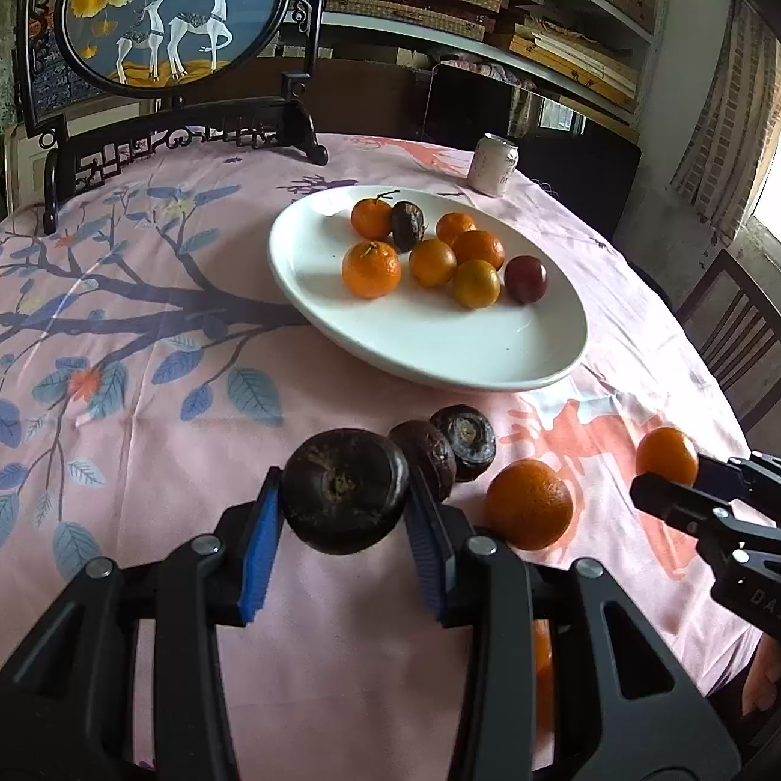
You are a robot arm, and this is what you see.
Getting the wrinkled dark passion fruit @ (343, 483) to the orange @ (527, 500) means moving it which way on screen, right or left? Right.
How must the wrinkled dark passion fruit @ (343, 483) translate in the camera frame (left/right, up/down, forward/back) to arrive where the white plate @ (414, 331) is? 4.7 centimetres to the right / 6.1 centimetres up / 14.0 centimetres forward.
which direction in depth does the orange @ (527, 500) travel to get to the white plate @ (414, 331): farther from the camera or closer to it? Farther.
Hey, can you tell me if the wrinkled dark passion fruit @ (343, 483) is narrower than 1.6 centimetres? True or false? False.
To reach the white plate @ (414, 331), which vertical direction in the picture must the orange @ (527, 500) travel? Up.
